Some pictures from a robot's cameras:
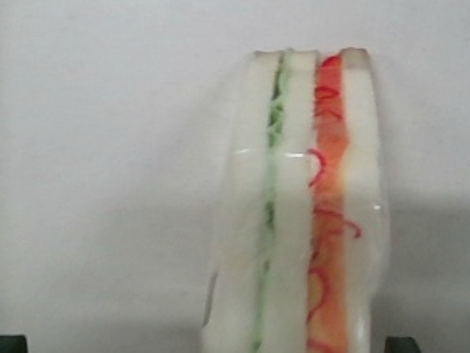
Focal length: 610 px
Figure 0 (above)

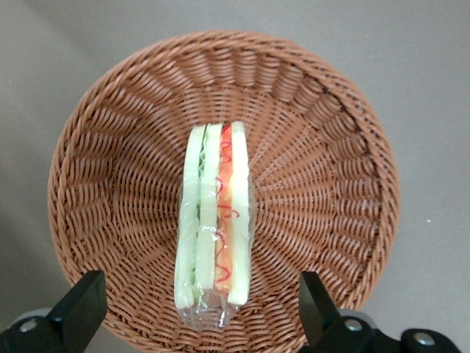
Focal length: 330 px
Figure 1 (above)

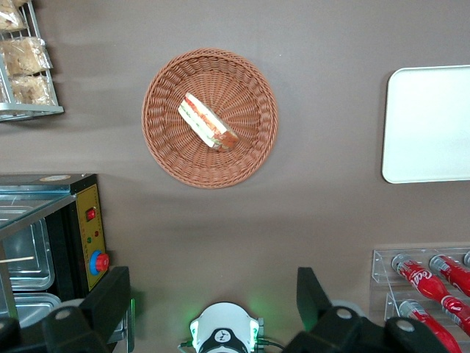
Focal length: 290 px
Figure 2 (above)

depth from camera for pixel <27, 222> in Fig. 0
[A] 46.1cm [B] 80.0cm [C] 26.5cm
[C] 26.5cm
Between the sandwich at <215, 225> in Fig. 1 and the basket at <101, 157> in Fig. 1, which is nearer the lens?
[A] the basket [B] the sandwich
[B] the sandwich
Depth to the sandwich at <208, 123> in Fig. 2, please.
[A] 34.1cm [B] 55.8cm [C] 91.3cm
[B] 55.8cm
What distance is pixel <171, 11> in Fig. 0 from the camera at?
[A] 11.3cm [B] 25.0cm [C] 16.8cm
[B] 25.0cm
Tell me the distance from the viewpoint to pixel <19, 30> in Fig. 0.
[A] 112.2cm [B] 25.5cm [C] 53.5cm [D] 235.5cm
[B] 25.5cm
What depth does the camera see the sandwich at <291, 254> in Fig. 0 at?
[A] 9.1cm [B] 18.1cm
[B] 18.1cm
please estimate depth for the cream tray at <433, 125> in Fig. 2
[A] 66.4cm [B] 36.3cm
[A] 66.4cm
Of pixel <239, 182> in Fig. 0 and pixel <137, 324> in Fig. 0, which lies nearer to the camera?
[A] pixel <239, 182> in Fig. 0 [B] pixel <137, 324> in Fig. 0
[A] pixel <239, 182> in Fig. 0
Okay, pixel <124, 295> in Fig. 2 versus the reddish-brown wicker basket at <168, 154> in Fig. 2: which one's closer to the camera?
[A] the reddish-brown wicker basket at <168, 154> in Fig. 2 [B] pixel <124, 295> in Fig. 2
[B] pixel <124, 295> in Fig. 2
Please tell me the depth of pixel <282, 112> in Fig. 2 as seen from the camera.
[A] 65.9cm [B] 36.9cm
[A] 65.9cm
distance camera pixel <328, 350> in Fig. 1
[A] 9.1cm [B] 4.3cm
[A] 9.1cm
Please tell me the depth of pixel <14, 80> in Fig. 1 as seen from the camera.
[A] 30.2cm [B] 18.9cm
[A] 30.2cm
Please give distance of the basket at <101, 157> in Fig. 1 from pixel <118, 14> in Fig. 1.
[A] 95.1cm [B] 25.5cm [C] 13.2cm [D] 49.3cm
[C] 13.2cm
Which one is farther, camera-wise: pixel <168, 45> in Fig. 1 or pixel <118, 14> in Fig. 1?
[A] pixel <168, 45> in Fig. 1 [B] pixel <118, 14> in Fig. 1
[B] pixel <118, 14> in Fig. 1
